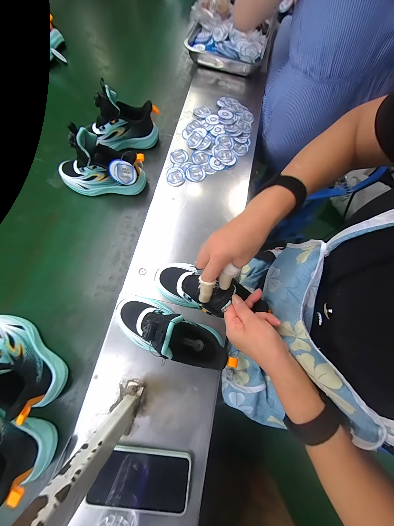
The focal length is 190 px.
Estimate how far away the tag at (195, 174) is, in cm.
49.7
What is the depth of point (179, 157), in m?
0.509
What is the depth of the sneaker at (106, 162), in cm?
44.6
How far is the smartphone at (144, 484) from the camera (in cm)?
31.2
